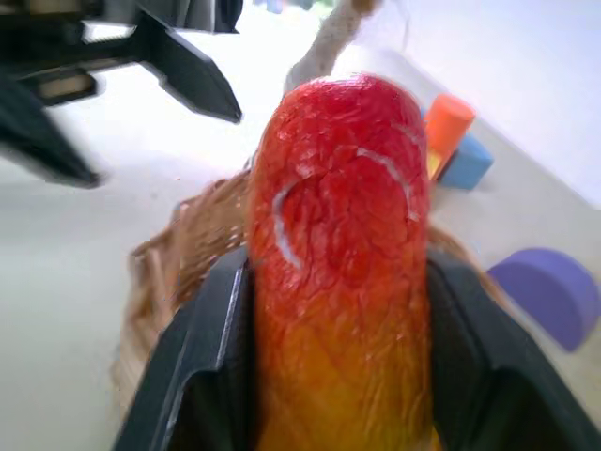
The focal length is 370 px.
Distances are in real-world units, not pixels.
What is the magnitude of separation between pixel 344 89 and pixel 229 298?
5.1 centimetres

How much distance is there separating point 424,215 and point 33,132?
108 mm

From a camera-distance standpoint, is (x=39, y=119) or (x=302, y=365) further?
(x=39, y=119)

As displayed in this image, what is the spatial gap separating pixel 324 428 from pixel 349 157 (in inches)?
1.95

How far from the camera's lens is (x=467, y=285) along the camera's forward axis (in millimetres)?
69

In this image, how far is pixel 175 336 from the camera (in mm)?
61

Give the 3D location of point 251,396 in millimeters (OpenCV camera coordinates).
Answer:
(-8, 31, 66)

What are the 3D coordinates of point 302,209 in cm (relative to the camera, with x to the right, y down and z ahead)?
(0.1, -0.3, 7.2)

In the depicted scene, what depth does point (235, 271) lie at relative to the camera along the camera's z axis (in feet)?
0.244

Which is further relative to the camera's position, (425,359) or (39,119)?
(39,119)

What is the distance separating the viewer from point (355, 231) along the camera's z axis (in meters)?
0.069

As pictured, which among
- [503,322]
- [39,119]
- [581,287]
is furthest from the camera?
[581,287]

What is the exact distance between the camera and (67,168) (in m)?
0.109

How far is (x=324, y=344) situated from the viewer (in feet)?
0.209

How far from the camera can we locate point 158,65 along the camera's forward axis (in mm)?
176

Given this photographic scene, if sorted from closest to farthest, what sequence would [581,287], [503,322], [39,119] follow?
[503,322], [39,119], [581,287]

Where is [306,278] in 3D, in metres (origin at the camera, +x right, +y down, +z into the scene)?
(0.002, 0.010, 0.067)

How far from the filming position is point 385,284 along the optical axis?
0.067m

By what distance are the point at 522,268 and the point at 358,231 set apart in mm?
334

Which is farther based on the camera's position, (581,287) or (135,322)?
(581,287)

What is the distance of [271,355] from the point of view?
0.066m

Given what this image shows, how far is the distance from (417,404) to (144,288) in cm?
11.9

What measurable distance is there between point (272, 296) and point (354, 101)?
4.5cm
